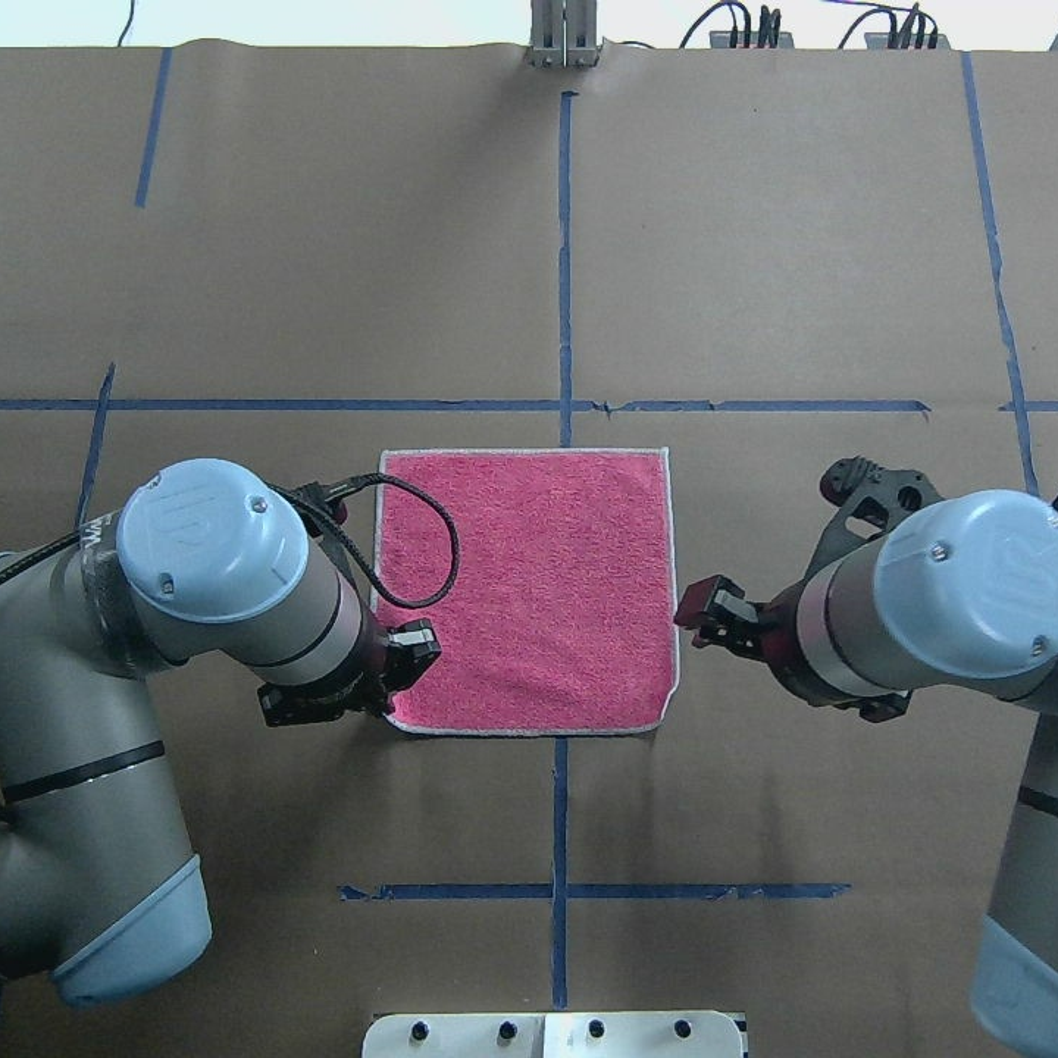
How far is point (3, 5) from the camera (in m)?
1.19
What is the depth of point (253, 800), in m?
0.78
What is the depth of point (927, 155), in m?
0.99
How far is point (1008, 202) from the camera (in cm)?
97.6
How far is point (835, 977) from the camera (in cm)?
73.8
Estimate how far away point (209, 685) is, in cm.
80.6
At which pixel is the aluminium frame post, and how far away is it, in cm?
(563, 34), 99.2 cm
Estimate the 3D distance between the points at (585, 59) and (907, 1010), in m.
0.89
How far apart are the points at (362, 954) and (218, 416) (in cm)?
45.9
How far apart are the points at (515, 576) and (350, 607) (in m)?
0.26
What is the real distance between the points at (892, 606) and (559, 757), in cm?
40.5
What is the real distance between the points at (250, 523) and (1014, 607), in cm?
33.2
